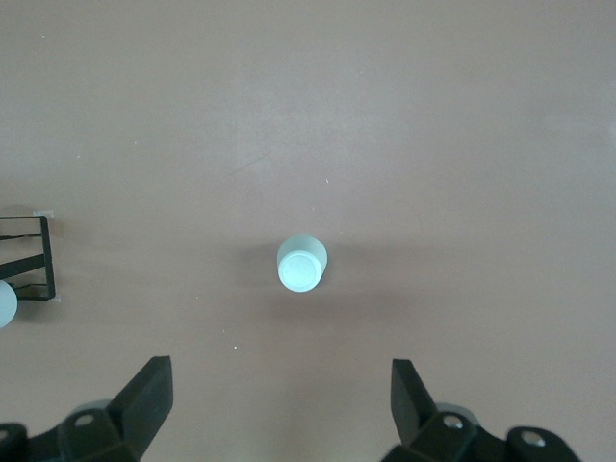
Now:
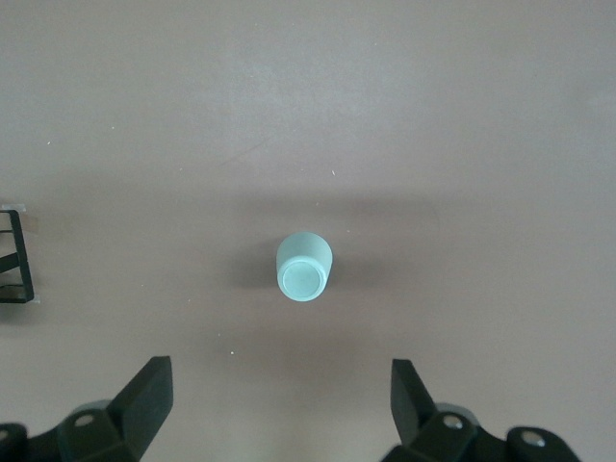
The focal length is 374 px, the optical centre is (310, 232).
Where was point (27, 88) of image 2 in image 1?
[63, 109]
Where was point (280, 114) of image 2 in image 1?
[281, 130]
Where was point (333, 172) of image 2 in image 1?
[327, 181]
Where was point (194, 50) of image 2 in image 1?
[208, 77]
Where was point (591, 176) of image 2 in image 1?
[552, 183]
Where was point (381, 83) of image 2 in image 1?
[367, 104]
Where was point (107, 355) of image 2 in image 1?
[119, 352]
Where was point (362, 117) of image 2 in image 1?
[351, 133]
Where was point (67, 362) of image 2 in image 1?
[82, 359]
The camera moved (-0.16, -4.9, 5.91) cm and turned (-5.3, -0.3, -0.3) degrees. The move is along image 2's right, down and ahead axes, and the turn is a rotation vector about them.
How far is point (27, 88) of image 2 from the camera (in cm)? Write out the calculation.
In image 1: (63, 109)
Lens distortion: small
Corrected for the turn = (63, 109) rotated by (5.3, 0.3, 0.3) degrees = (58, 69)
Parallax in x = 58 − 27 = 31 px
Pixels from centre = 58 − 310 = -252 px
Depth = (focal length × move right − pixels from centre × move ahead) / parallax = (374 × (-0.16) − (-252) × 5.91) / 31 = (-59.84 − (-1489.32)) / 31 = 1429.48 / 31 = 46.1 cm
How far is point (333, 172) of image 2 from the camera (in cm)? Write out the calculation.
In image 1: (327, 181)
Lens distortion: small
Corrected for the turn = (327, 181) rotated by (5.3, 0.3, 0.3) degrees = (330, 145)
Parallax in y = 145 − 172 = -27 px
Pixels from centre = 145 − 232 = -87 px
Depth = (focal length × move down − pixels from centre × move ahead) / parallax = (374 × (-4.9) − (-87) × 5.91) / (-27) = (-1832.6 − (-514.17)) / (-27) = -1318.43 / (-27) = 48.8 cm
